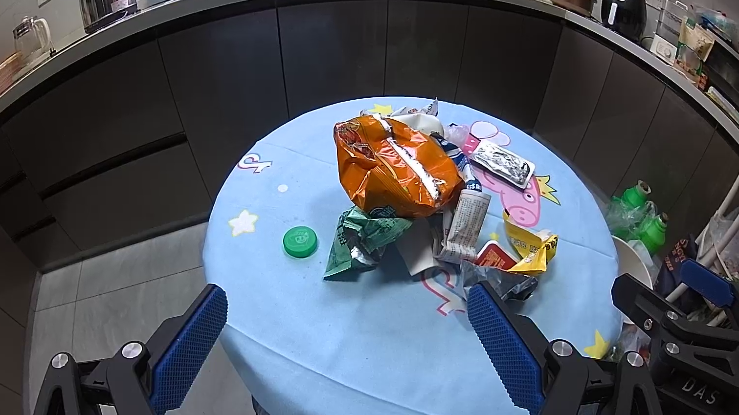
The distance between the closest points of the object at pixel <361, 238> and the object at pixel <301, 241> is 2.4 centimeters.
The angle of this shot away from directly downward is 44 deg.
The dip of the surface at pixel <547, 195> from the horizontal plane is 0 deg.
